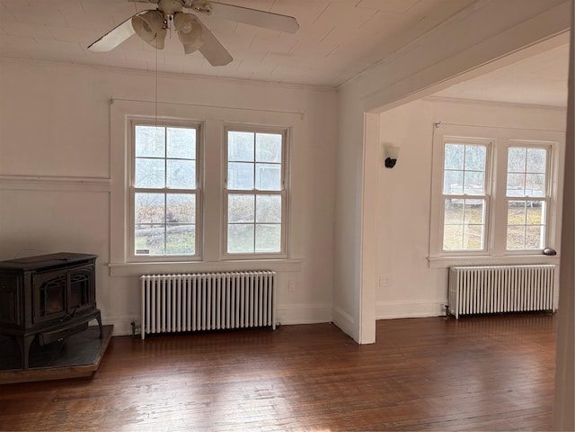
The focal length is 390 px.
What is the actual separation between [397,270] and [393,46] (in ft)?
8.34

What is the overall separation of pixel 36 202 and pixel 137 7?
2.19m

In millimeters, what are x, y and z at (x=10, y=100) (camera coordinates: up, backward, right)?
(1064, -3580, -2555)

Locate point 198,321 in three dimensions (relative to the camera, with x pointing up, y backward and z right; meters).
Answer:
(-1.08, -3.96, -0.91)

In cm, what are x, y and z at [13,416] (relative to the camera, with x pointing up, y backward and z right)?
(-127, -246, -174)

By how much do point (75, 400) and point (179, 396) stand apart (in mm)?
687

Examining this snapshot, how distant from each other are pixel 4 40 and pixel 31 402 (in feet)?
9.10

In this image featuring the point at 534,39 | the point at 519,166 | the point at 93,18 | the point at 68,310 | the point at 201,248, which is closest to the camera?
the point at 534,39

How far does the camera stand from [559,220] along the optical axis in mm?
5066

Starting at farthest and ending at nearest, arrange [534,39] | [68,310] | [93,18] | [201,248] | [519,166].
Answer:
[519,166]
[201,248]
[68,310]
[93,18]
[534,39]

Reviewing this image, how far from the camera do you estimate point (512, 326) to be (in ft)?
14.5

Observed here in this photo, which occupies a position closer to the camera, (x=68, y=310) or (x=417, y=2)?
(x=417, y=2)

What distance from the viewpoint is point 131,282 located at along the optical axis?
3949 millimetres

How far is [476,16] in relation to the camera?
2363 millimetres

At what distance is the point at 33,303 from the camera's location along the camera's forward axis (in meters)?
3.02

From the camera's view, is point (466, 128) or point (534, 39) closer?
point (534, 39)

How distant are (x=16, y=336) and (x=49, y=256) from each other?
0.71 m

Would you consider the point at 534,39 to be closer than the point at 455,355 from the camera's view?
Yes

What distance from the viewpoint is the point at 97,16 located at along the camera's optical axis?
2637mm

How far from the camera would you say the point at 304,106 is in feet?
14.0

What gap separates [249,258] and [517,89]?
11.2 ft

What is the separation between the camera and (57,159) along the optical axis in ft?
12.2

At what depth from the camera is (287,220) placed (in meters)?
4.33
